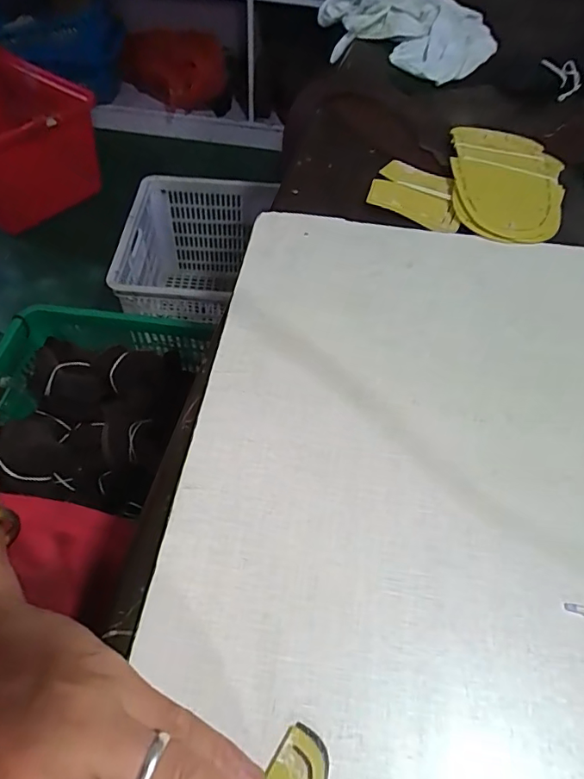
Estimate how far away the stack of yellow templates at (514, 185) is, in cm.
44.8
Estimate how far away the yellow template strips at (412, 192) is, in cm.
43.2
